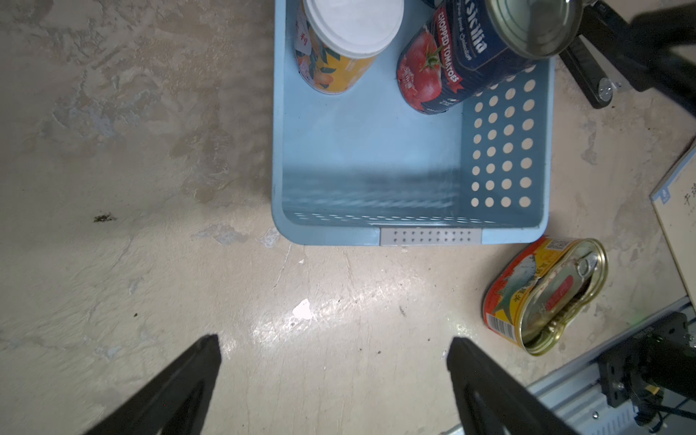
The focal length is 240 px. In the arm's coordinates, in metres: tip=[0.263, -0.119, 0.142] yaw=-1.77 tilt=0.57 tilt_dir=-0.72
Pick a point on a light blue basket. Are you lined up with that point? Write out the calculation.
Light blue basket: at (385, 174)
Spot straight below the gripper: (296, 275)
Error right in the image ≈ 0.085 m
Error up in the image ≈ 0.088 m
Image right, in the arm's axes = (cos(yaw), sin(yaw)) = (cos(-1.77), sin(-1.77)) = (-0.198, -0.980)
Image up, in the arm's axes = (-sin(yaw), cos(yaw)) = (0.980, -0.198)
Move = error right · image right + error up · image up = 0.085 · (-0.198, -0.980) + 0.088 · (0.980, -0.198) = (0.069, -0.101) m
Goal = tip + move = (0.263, -0.119) + (0.069, -0.101) = (0.332, -0.220) m
Distance to move = √(0.069² + (-0.101)²) = 0.122 m
Lined up (within 0.02 m)? 0.122 ≥ 0.02, so no
